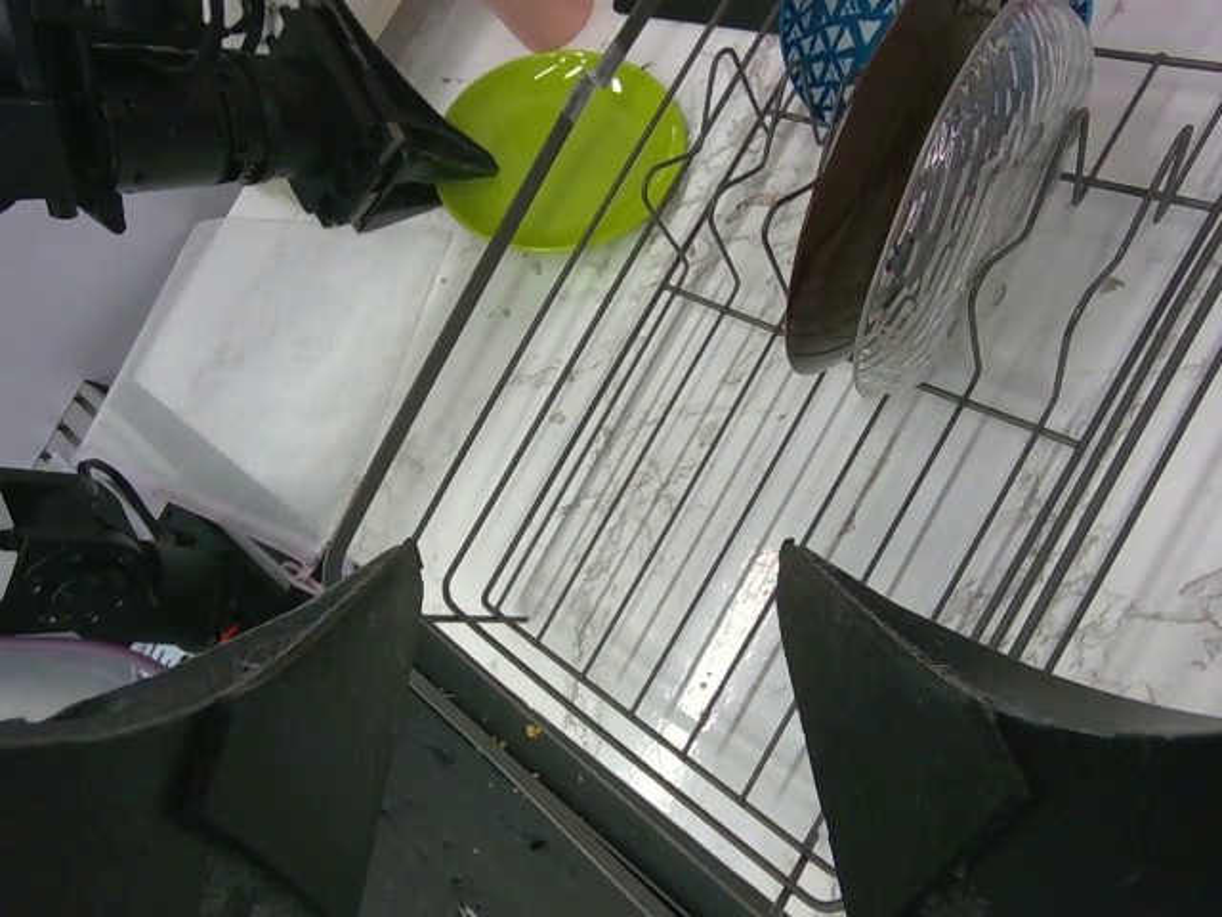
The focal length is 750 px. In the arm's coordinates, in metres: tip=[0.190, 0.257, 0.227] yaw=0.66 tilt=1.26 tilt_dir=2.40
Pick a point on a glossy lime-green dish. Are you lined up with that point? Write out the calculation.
Glossy lime-green dish: pixel (506, 109)
Where the gripper would land if lowered straight down: (821, 655)
Offset right in the picture ≈ -0.153 m
Offset up in the picture ≈ 0.341 m
Picture right, in the arm's axes = (cos(yaw), sin(yaw)) = (cos(0.66), sin(0.66)) = (0.790, 0.613)
Picture up, in the arm's axes = (-sin(yaw), cos(yaw)) = (-0.613, 0.790)
Move = offset right × picture right + offset up × picture up = -0.153 × (0.790, 0.613) + 0.341 × (-0.613, 0.790) = (-0.330, 0.176) m
Goal = tip + move = (0.190, 0.257) + (-0.330, 0.176) = (-0.140, 0.433) m
Length of the move = √((-0.330)² + 0.176²) = 0.374 m
Lined up (within 0.02 m)? 0.374 ≥ 0.02, so no
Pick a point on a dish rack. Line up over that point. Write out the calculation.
Dish rack: pixel (638, 453)
Where the gripper would land if lowered straight down: (821, 655)
Offset right in the picture ≈ -0.084 m
Offset up in the picture ≈ 0.108 m
Picture right, in the arm's axes = (cos(yaw), sin(yaw)) = (cos(0.66), sin(0.66)) = (0.790, 0.613)
Picture up, in the arm's axes = (-sin(yaw), cos(yaw)) = (-0.613, 0.790)
Move = offset right × picture right + offset up × picture up = -0.084 × (0.790, 0.613) + 0.108 × (-0.613, 0.790) = (-0.133, 0.034) m
Goal = tip + move = (0.190, 0.257) + (-0.133, 0.034) = (0.057, 0.291) m
Length of the move = √((-0.133)² + 0.034²) = 0.137 m
Lined up before the move (within 0.02 m)? 0.137 ≥ 0.02, so no
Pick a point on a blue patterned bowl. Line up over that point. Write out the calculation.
Blue patterned bowl: pixel (829, 37)
Where the gripper would land if lowered straight down: (821, 655)
Offset right in the picture ≈ 0.048 m
Offset up in the picture ≈ 0.241 m
Picture right, in the arm's axes = (cos(yaw), sin(yaw)) = (cos(0.66), sin(0.66)) = (0.790, 0.613)
Picture up, in the arm's axes = (-sin(yaw), cos(yaw)) = (-0.613, 0.790)
Move = offset right × picture right + offset up × picture up = 0.048 × (0.790, 0.613) + 0.241 × (-0.613, 0.790) = (-0.110, 0.220) m
Goal = tip + move = (0.190, 0.257) + (-0.110, 0.220) = (0.080, 0.477) m
Length of the move = √((-0.110)² + 0.220²) = 0.246 m
Lined up before the move (within 0.02 m)? 0.246 ≥ 0.02, so no
